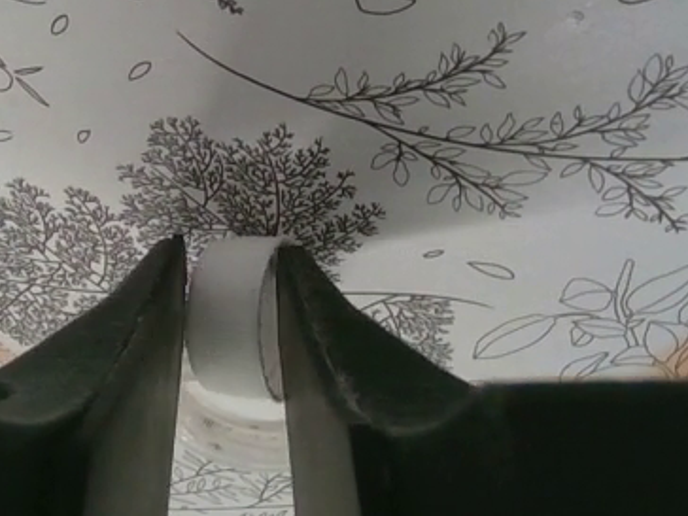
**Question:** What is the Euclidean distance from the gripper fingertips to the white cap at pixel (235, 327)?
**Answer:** about 18 mm

